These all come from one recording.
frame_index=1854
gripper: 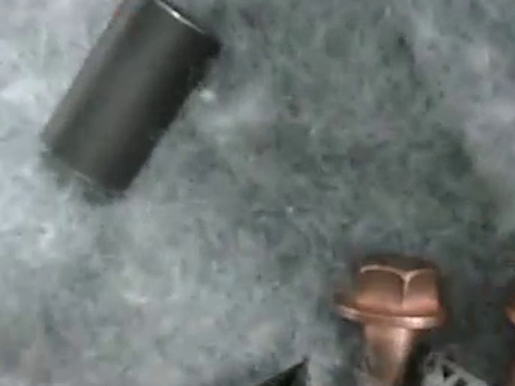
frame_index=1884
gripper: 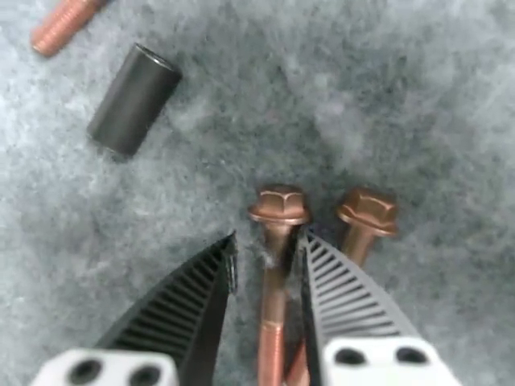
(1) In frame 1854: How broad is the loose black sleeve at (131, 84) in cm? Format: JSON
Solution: {"result_cm": 1.9}
